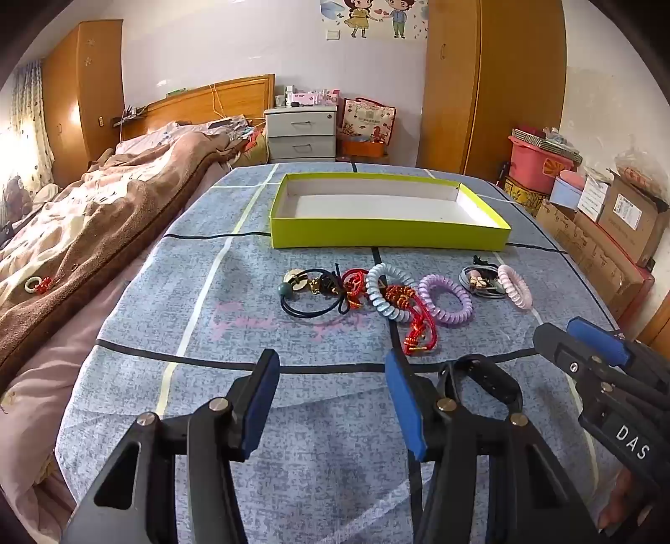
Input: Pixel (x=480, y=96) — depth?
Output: 73.9 cm
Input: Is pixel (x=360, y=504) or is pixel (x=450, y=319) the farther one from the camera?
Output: pixel (x=450, y=319)
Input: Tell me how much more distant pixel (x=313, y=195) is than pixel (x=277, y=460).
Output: 24.5 cm
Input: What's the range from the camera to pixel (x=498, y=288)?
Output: 20.8 cm
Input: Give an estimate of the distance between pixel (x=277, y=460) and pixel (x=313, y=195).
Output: 33.5 cm
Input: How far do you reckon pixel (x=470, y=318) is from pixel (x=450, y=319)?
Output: 2.7 cm
